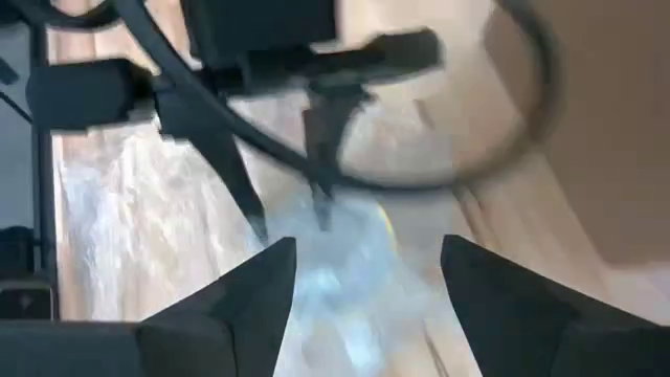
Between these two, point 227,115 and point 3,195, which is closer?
point 227,115

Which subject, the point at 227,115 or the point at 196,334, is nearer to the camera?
the point at 196,334

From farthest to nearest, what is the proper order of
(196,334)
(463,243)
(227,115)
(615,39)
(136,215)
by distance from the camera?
(136,215)
(615,39)
(227,115)
(463,243)
(196,334)

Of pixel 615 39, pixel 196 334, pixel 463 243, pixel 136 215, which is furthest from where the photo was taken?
pixel 136 215

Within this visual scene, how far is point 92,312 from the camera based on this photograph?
29.6 centimetres

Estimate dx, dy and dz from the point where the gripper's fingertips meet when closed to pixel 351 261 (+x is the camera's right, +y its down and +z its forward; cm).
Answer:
(0.3, 4.4, 19.1)

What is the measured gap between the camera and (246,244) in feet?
1.017

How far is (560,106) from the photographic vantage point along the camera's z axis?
0.285m

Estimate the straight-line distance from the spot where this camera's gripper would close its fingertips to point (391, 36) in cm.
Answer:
12.9

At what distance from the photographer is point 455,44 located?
36.5 cm

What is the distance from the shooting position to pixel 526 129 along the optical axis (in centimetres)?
33.1

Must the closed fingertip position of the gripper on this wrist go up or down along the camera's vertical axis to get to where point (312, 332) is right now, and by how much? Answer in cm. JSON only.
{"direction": "down", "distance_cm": 10.1}

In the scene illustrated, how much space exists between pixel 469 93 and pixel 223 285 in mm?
341

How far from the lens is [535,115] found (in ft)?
1.041

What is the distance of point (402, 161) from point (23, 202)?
0.374 meters

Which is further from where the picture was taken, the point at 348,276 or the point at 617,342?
the point at 348,276

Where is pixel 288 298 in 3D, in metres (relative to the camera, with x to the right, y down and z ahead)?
(-0.013, 0.030, 0.093)

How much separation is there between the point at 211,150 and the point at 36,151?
0.296 metres

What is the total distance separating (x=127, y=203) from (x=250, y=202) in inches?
7.51

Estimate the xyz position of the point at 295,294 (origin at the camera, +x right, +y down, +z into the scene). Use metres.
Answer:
(-0.034, 0.091, 0.294)

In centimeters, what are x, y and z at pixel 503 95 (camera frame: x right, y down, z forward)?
(17.0, -9.6, 34.3)

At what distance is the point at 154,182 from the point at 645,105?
1.309 ft

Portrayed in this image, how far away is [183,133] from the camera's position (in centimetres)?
17.3

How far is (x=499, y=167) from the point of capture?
1.057 ft

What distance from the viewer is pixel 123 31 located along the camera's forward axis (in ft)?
1.293

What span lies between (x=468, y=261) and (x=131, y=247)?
320 millimetres

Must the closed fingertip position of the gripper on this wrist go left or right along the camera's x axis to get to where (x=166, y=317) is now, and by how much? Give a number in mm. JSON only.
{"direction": "left", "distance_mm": 39}
